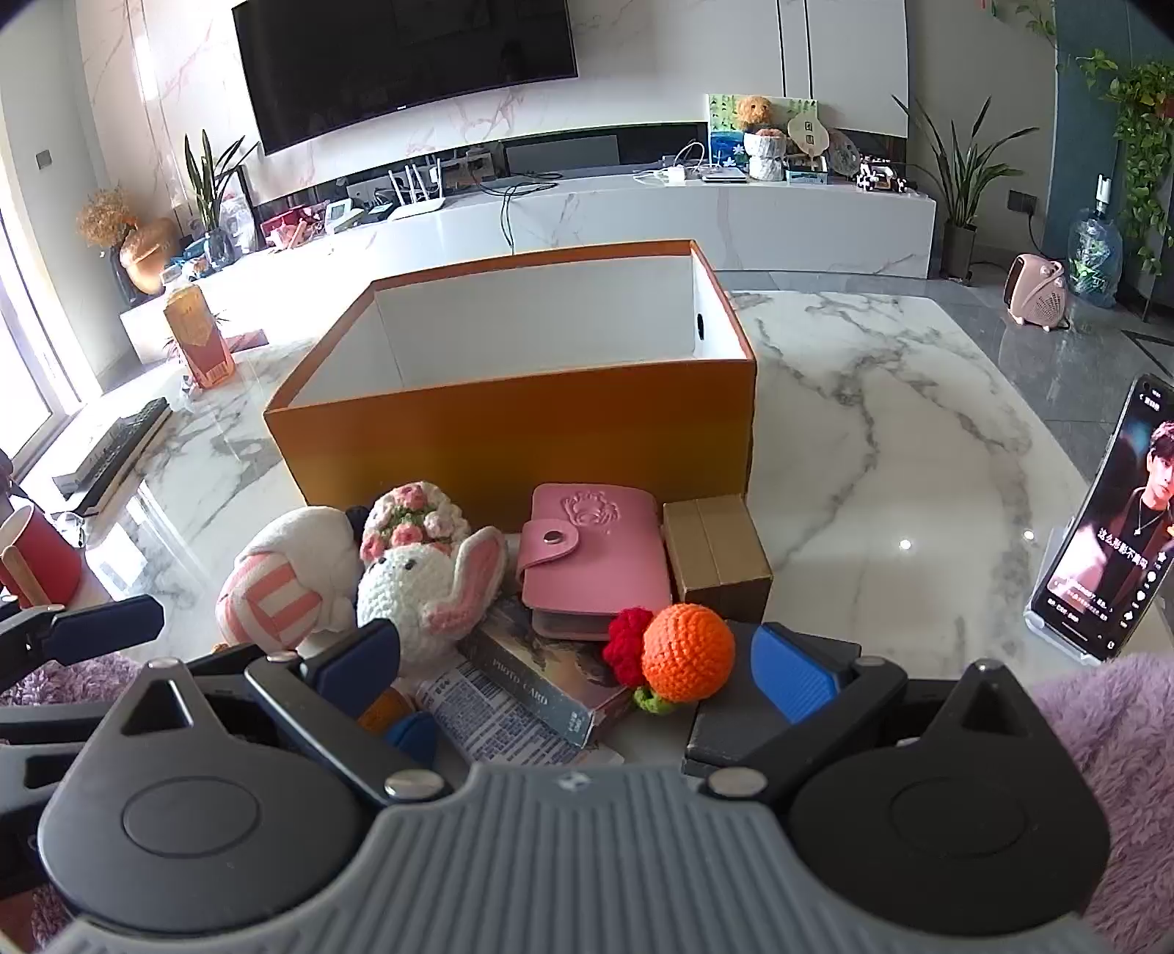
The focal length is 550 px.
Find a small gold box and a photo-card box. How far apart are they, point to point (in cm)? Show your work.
Small gold box: pixel (716, 555), depth ≈ 28.0 cm
Photo-card box: pixel (544, 683), depth ≈ 25.0 cm
Difference across the image ≈ 10.5 cm
Depth difference = 28.0 − 25.0 = 3.0 cm
Straight-line distance = √(difference across the image² + depth difference²) = √(10.5² + 3.0²) = 10.9 cm
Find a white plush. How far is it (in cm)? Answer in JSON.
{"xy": [294, 580], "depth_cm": 27.4}
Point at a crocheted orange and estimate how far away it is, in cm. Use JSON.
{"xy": [687, 650], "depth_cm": 22.0}
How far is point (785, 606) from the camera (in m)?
0.322
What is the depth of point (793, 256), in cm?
167.1
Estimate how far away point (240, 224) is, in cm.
189.3
